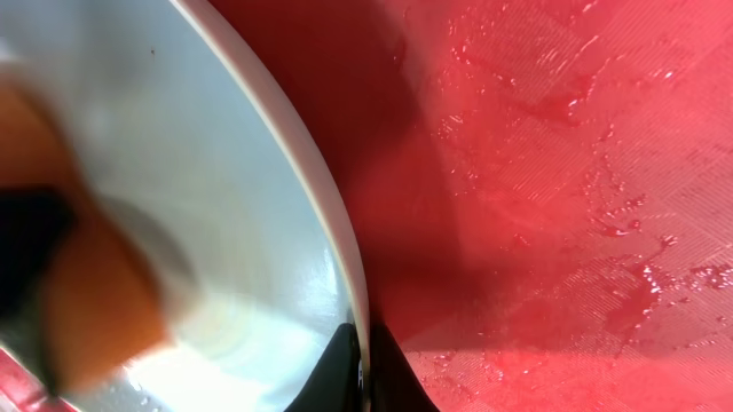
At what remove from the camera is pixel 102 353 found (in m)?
0.104

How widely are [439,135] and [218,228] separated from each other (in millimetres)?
62

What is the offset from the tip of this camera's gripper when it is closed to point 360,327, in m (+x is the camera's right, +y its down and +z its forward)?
(0.000, -0.007, -0.011)

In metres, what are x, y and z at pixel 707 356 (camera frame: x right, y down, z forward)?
(0.066, 0.029, 0.071)

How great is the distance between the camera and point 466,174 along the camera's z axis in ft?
0.235

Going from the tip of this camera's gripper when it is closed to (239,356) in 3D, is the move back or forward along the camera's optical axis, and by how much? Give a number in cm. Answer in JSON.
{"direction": "forward", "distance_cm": 1.9}

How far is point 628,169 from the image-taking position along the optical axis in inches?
2.41

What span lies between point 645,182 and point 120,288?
0.132 m

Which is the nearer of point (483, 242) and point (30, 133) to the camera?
point (483, 242)

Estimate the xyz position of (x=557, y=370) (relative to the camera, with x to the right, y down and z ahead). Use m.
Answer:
(0.044, 0.038, 0.084)

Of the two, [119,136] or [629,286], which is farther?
[119,136]

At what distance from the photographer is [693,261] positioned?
0.210ft

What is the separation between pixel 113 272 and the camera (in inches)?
4.32

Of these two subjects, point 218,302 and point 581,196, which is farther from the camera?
point 218,302

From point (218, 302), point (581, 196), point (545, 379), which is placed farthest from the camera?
point (218, 302)

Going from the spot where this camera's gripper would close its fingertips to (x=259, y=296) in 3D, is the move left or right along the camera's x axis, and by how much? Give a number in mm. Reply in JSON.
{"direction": "left", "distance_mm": 28}

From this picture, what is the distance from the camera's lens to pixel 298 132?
3.07 inches

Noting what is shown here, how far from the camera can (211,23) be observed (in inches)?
2.93

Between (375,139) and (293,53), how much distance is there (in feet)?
0.076

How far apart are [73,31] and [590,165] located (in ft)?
0.378

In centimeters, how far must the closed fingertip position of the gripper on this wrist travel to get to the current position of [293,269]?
2.5

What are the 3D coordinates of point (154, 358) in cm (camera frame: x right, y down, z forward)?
(-7.0, 5.2, 12.4)

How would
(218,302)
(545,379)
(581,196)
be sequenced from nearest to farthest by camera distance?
(581,196) → (545,379) → (218,302)

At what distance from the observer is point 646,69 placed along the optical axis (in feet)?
0.176

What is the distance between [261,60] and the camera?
2.93 inches

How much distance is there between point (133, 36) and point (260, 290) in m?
0.068

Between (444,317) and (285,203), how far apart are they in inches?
1.83
